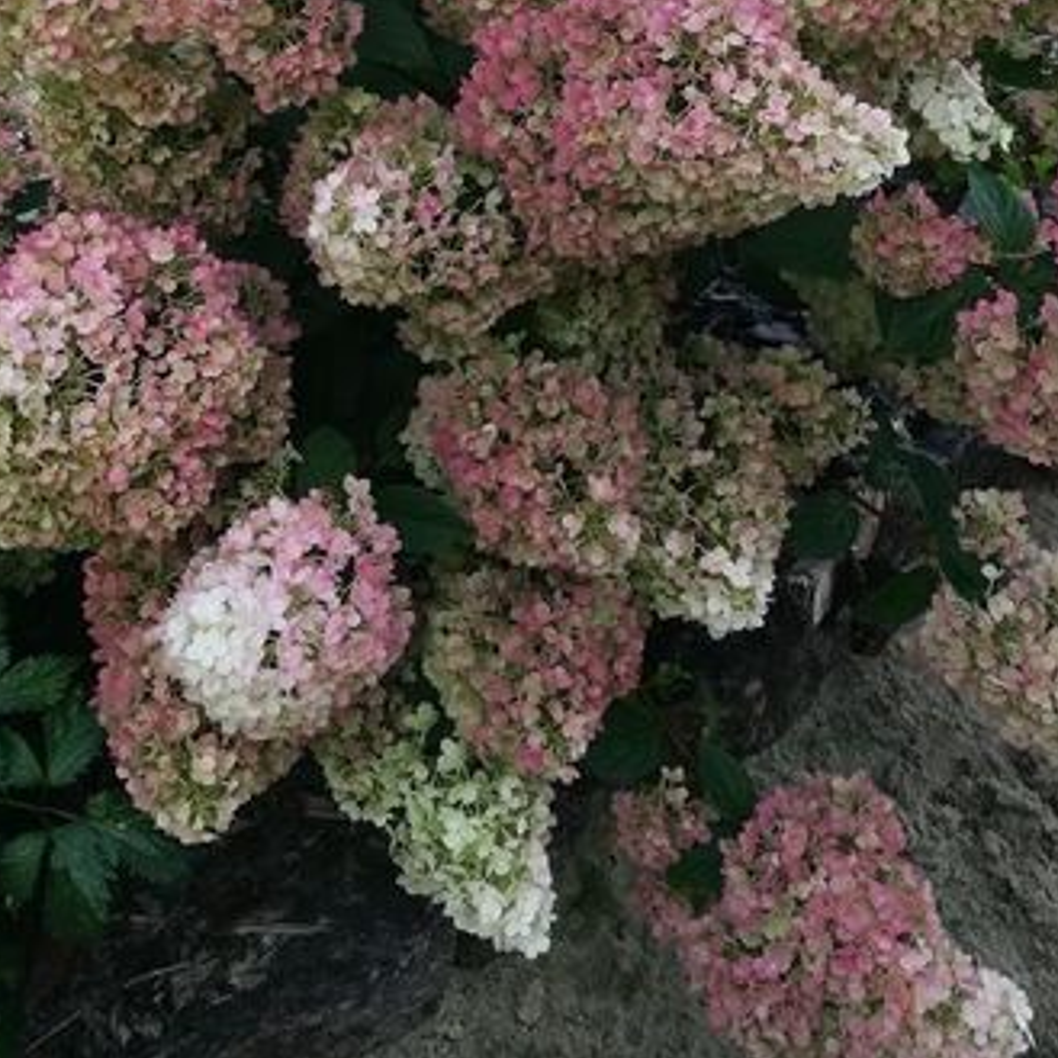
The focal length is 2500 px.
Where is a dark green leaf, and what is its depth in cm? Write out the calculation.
Position in the image: (927, 319)
Endpoints: (885, 348), (985, 284)
Size in pixels = sqrt((985 - 885)^2 + (348 - 284)^2) = 119 px
Actual size ≈ 5.9 cm
Depth = focal length * actual size / size in pixels = 2500 * 5.9 / 119 = 123.9 cm
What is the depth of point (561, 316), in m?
1.246
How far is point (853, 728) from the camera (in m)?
1.734
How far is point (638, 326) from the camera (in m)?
1.281
